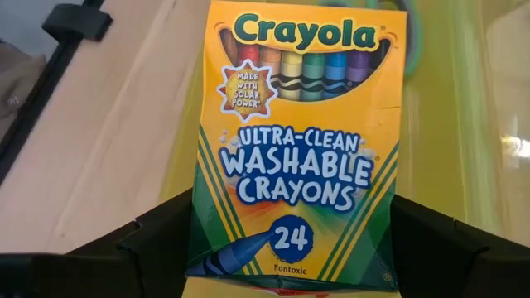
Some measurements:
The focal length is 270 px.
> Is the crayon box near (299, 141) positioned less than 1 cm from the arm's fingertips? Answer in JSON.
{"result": false}
